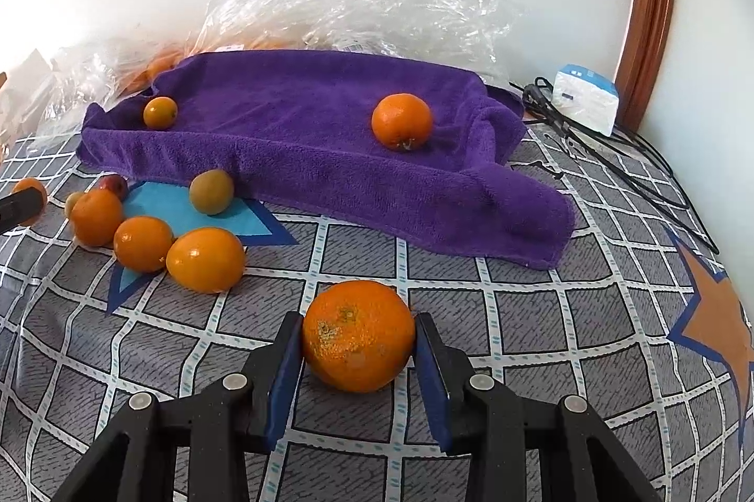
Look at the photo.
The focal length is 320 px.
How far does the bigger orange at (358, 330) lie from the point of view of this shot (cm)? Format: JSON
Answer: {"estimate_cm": 10}
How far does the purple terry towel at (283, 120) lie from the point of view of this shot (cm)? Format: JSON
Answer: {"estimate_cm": 26}
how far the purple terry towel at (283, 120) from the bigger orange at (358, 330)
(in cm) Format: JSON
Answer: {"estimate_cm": 21}
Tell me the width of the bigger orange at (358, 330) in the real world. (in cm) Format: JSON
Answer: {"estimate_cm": 4}
